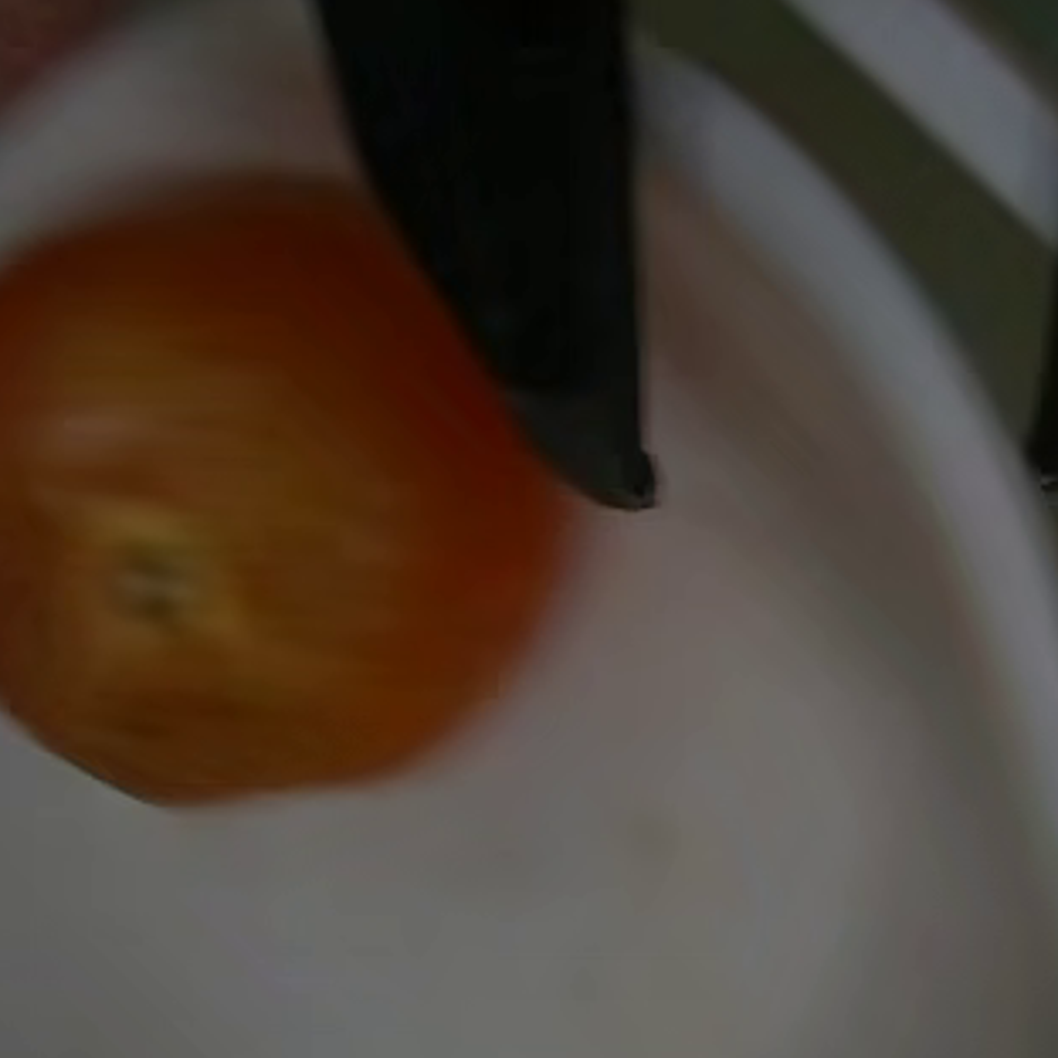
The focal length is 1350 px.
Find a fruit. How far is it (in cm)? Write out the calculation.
Position in the image: (218, 523)
Edge pixels: (43, 239), (389, 771)
Size in the image = √((389 − 43)² + (771 − 239)²) = 635 px
True size ≈ 5.9 cm
Depth = focal length × true size / size in the image = 1350 × 5.9 / 635 = 12.5 cm
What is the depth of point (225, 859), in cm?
18.6
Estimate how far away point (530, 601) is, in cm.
13.9
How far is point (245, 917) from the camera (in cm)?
18.7
